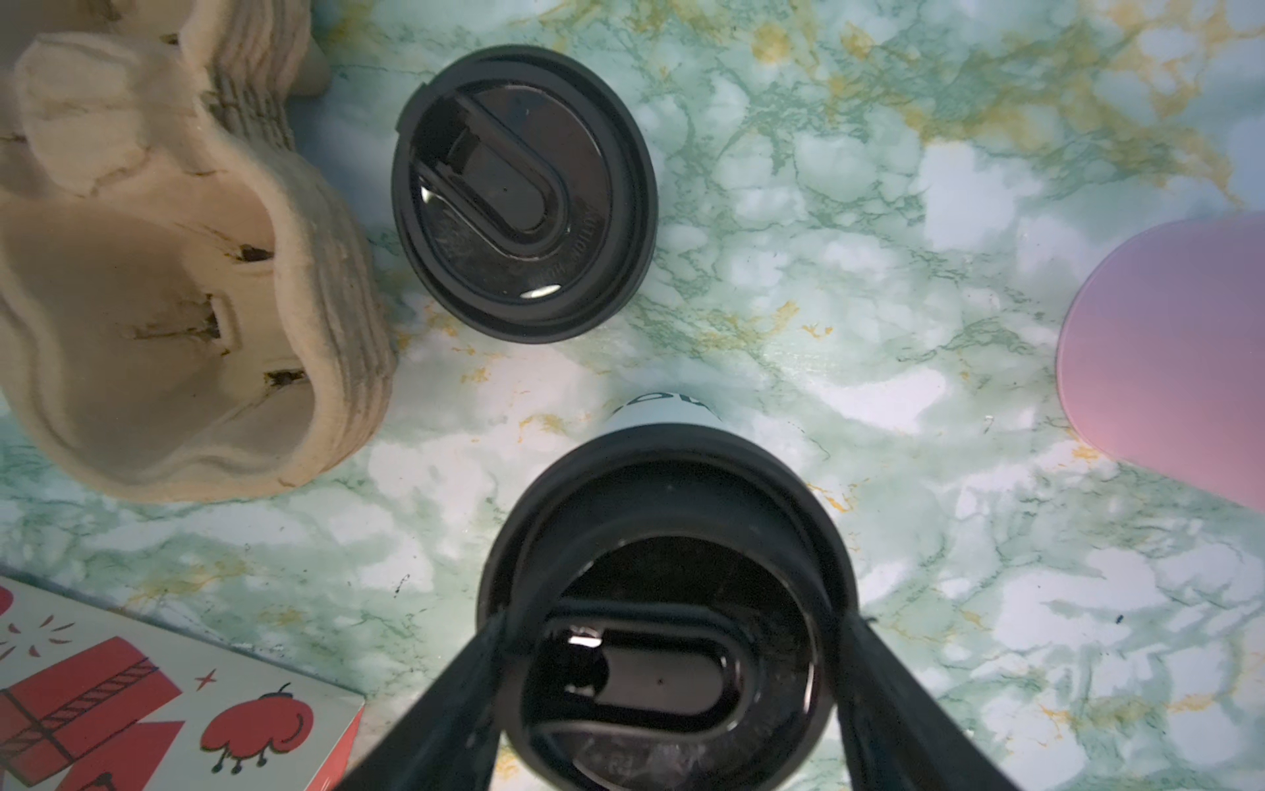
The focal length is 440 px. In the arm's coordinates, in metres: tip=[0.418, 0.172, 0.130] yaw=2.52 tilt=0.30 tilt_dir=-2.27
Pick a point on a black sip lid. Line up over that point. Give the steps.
Black sip lid: at (668, 548)
Where the gripper would land: (663, 635)
Gap right in the image ≈ 0.001 m
Gap up in the image ≈ 0.023 m
Image right, in the arm's axes = (cos(yaw), sin(yaw)) = (cos(2.52), sin(2.52)) = (-0.813, 0.582)
Image up, in the arm's axes = (-sin(yaw), cos(yaw)) = (-0.582, -0.813)
Move = gap right × image right + gap up × image up = 0.001 × (-0.813, 0.582) + 0.023 × (-0.582, -0.813) = (-0.014, -0.018) m
New position = tip + move = (0.418, 0.172) + (-0.014, -0.018) = (0.404, 0.154) m
Length of the move = √((-0.014)² + (-0.018)²) = 0.023 m
Lined up before the move (within 0.02 m)? 0.023 ≥ 0.02, so no
